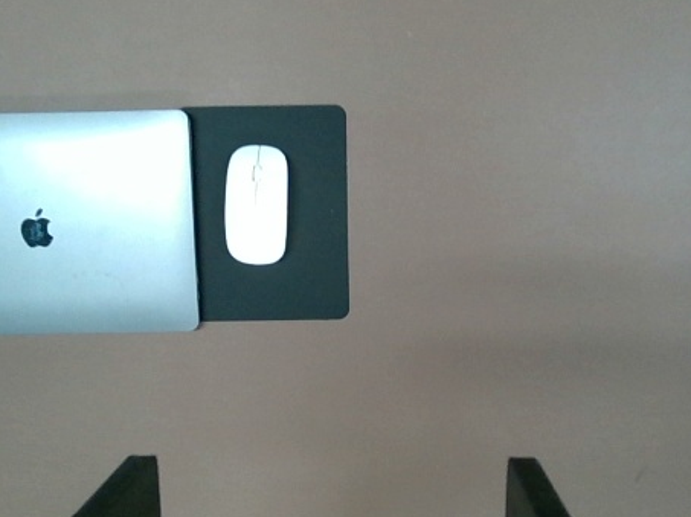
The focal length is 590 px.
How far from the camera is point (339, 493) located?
60.8 cm

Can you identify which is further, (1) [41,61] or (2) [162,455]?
(2) [162,455]

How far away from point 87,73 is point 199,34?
0.368ft

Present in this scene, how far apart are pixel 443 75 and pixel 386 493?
42.4 cm

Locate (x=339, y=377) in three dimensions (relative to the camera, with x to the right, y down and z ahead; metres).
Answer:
(-0.006, 0.120, 0.595)

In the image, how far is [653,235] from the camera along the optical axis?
575 millimetres

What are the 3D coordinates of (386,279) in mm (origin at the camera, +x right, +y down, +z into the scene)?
(41, 21, 584)

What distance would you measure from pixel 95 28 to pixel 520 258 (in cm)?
46.3

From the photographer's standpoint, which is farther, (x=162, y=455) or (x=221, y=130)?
(x=162, y=455)

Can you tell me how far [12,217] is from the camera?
1.882 ft

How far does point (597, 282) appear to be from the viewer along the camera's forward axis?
1.906ft

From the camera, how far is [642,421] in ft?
1.952

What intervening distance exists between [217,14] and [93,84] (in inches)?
5.31

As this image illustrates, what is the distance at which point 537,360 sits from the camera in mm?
590

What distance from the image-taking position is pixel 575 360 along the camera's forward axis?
589mm

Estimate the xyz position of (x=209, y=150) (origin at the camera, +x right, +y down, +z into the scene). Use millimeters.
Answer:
(-130, -104, 573)

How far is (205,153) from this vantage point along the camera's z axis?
1.880ft

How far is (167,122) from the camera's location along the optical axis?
560mm

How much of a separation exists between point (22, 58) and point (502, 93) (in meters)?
0.457

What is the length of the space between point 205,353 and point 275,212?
159mm
